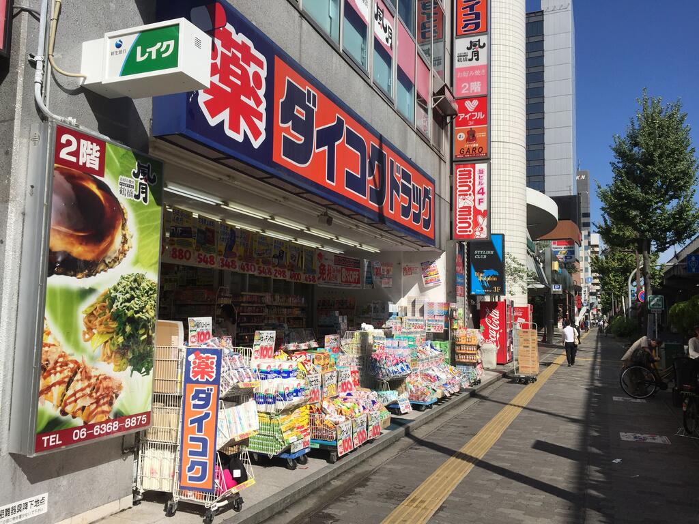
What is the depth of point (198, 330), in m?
6.039
